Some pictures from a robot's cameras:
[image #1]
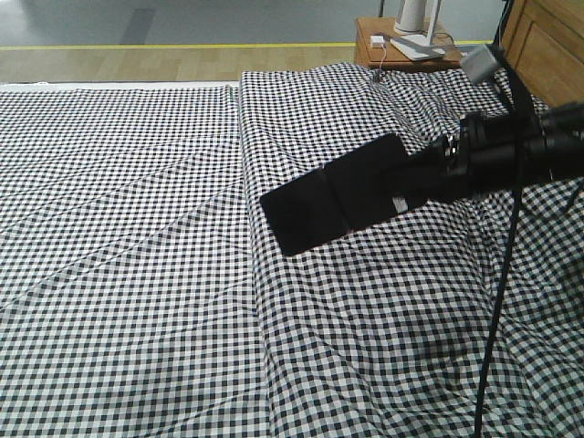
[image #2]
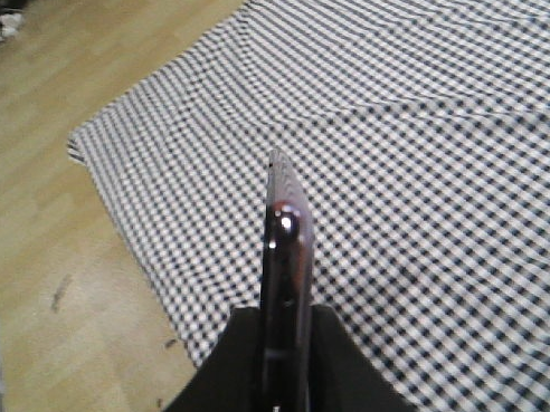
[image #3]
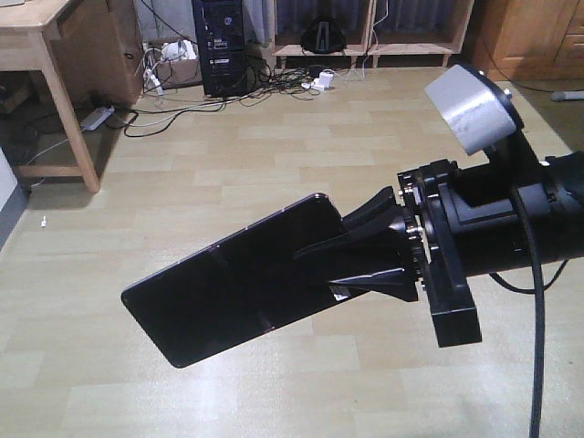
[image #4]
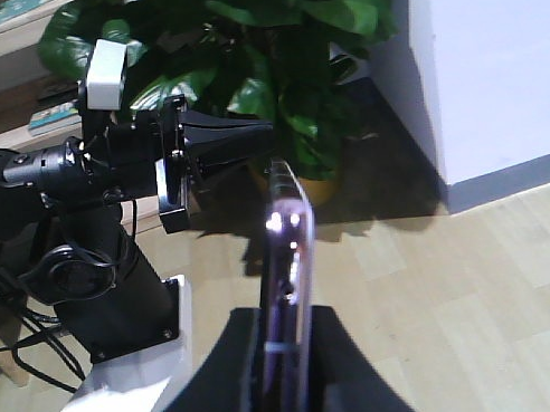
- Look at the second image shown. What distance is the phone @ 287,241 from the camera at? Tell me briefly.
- Depth: 4.3in.
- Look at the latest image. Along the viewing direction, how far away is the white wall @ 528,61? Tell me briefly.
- About 52.6in.
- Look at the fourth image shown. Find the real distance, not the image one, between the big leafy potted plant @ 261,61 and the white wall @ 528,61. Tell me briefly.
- roughly 25.3in
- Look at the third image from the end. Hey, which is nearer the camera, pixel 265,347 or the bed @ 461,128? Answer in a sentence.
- That would be pixel 265,347.
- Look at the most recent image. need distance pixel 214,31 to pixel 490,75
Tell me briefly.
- Straight line: 26.4in.
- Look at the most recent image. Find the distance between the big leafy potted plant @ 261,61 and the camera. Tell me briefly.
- Roughly 51.5in from the viewpoint.
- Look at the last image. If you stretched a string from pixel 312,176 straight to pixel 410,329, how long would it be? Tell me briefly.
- 19.0in
